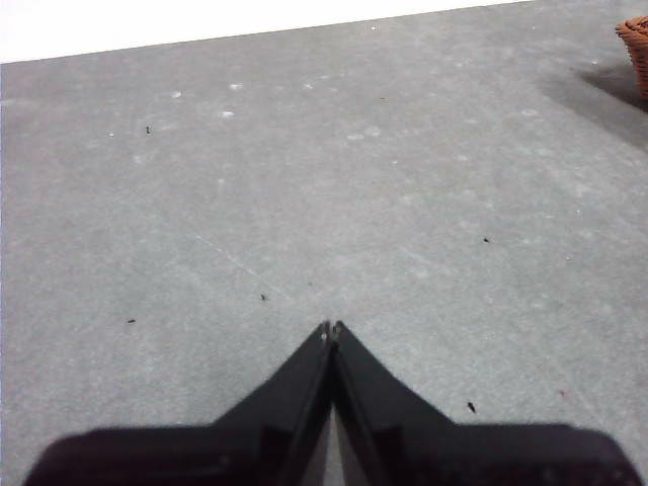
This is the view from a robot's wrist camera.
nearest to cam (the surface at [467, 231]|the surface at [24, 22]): surface at [467, 231]
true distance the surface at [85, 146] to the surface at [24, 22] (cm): 32.0
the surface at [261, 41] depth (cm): 65.4
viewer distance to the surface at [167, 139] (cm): 42.7
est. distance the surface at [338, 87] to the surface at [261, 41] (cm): 21.1
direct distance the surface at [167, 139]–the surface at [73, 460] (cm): 41.3
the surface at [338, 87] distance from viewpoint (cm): 51.2
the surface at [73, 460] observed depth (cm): 5.3
